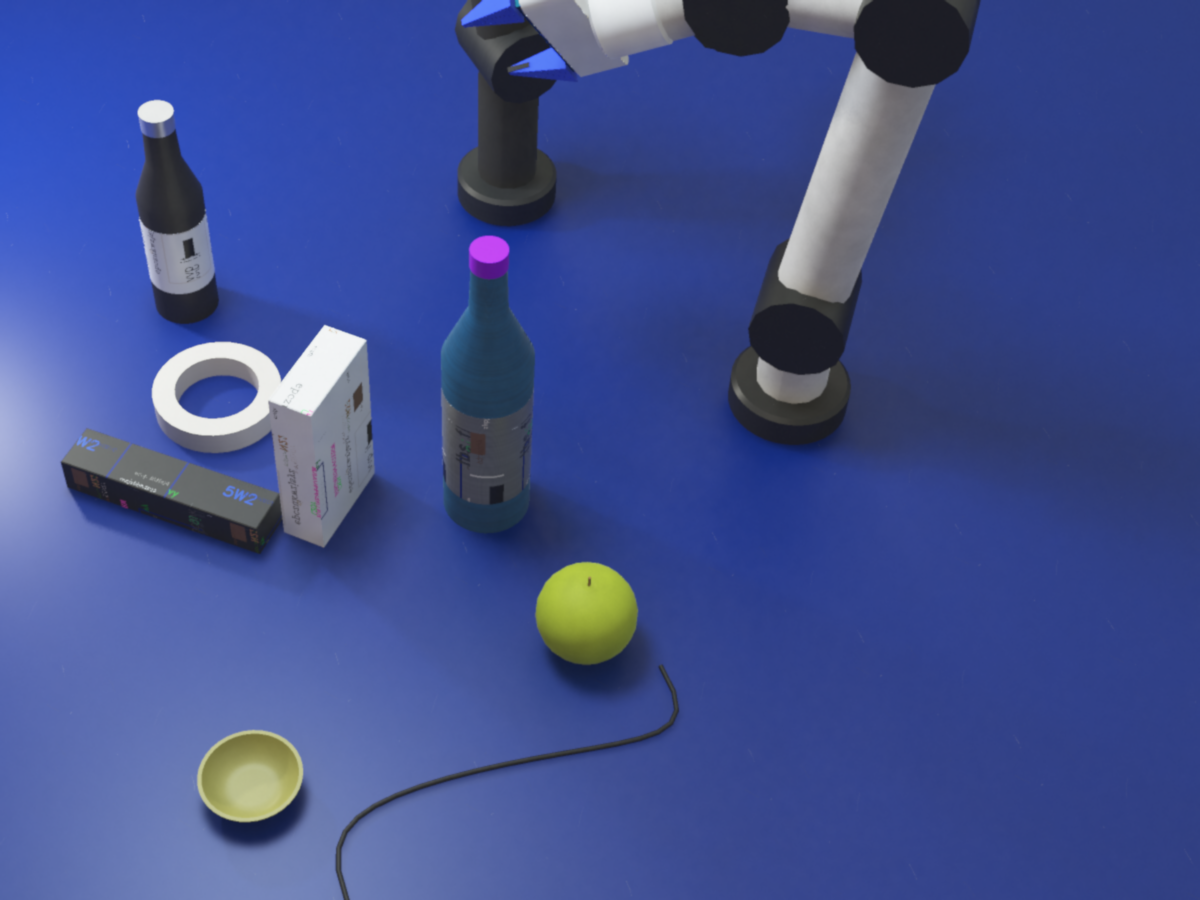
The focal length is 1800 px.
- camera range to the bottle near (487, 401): 4.7 ft
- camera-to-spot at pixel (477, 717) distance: 4.7 ft
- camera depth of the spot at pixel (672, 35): 4.7 ft
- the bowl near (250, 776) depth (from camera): 4.6 ft
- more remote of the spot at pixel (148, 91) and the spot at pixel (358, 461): the spot at pixel (148, 91)
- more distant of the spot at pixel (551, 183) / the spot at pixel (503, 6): the spot at pixel (551, 183)
